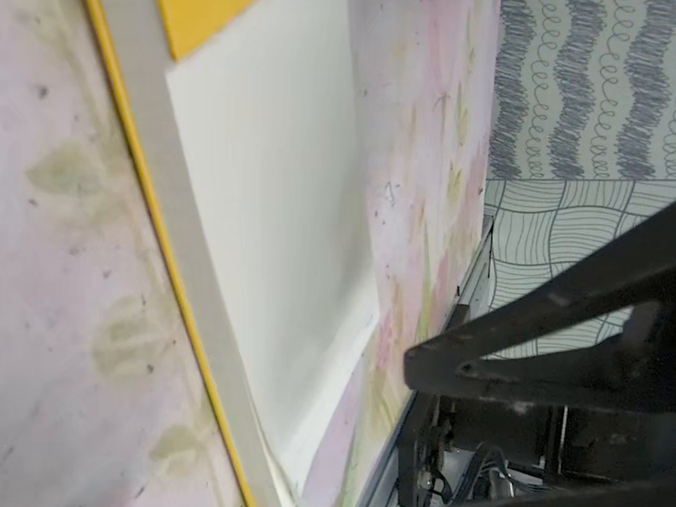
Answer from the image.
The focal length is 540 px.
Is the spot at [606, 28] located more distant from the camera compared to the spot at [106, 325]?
yes
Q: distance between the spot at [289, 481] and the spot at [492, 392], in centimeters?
6.5 cm
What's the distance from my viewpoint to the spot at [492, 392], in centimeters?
17.6 cm
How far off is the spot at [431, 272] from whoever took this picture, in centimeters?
39.0 cm
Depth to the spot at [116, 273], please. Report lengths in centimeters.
9.4 cm
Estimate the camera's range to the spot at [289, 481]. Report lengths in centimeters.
15.0 cm
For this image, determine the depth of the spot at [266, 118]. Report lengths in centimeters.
12.5 cm
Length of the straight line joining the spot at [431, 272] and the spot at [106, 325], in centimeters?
31.4 cm
